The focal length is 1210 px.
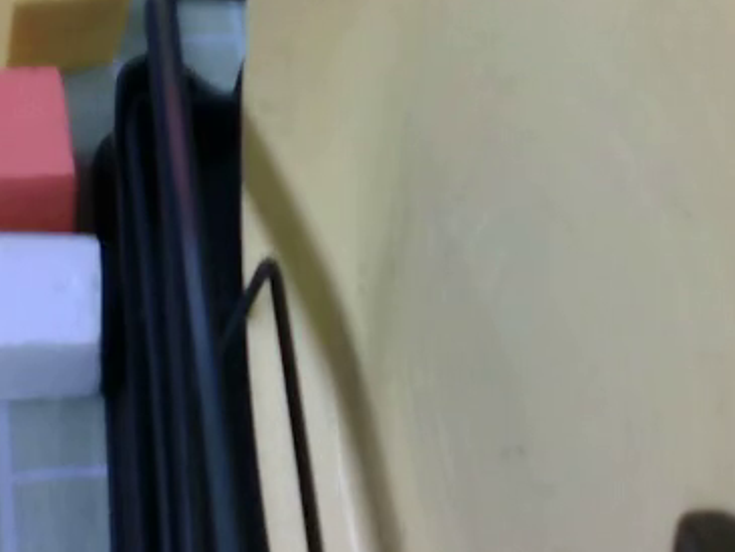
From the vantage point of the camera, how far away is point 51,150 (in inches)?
11.30

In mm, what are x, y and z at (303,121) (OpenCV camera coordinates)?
(-12, -29, 226)

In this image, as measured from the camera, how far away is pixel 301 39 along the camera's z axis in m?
0.223

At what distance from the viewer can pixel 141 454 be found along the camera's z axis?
252 millimetres

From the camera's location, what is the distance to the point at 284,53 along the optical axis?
22.6cm

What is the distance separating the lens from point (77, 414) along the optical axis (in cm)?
27.3

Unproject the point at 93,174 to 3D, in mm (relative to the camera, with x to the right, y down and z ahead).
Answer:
(-72, -27, 317)

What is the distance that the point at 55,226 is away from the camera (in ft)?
0.985

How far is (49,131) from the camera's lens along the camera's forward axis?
0.948ft

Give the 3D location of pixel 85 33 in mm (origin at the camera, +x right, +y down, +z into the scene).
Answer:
(-78, -67, 332)

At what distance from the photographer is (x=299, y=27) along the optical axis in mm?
222

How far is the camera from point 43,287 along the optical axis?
274 millimetres

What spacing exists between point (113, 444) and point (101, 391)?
1.5 centimetres
